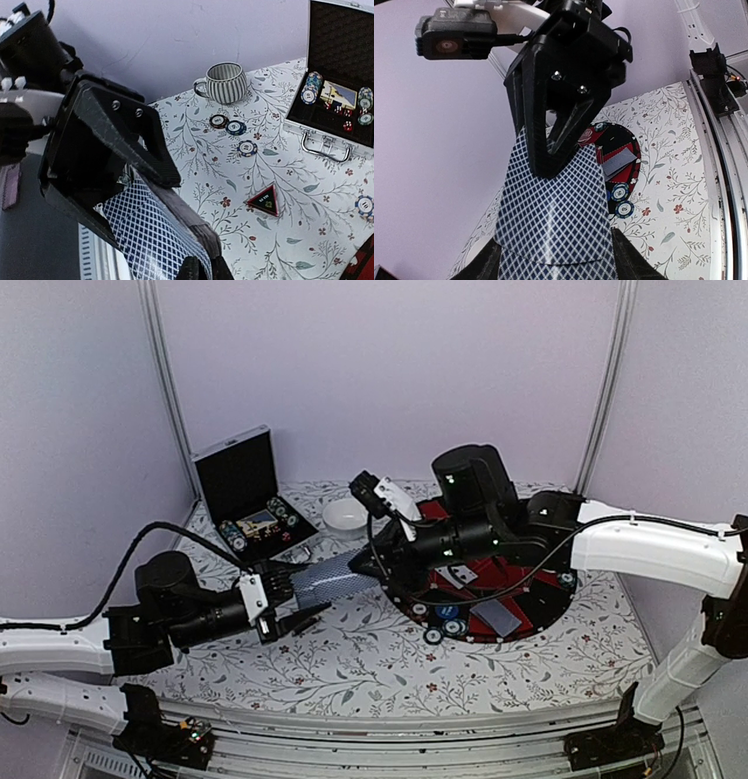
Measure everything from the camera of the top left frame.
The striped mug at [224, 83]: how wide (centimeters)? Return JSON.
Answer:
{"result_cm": 12.7}
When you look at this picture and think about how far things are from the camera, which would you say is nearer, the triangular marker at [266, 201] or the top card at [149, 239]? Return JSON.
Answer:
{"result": "top card"}
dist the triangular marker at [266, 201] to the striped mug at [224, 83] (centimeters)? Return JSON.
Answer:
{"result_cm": 27.2}
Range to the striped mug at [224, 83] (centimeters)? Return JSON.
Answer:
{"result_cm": 49.1}
